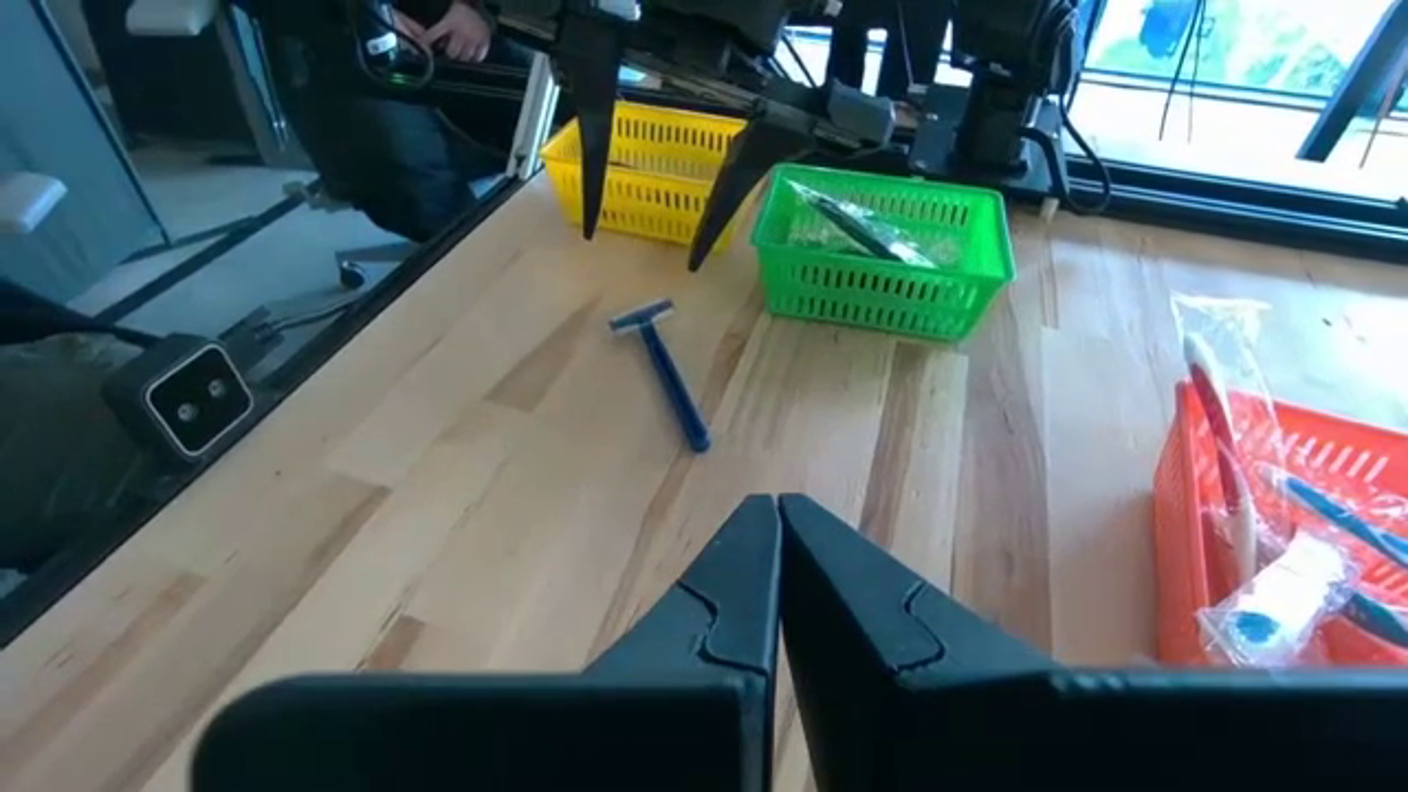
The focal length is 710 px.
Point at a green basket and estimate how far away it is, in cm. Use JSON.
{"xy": [859, 289], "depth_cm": 43.2}
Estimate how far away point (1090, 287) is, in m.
0.50
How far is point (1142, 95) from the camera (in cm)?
288.0
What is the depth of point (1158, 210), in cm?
57.0
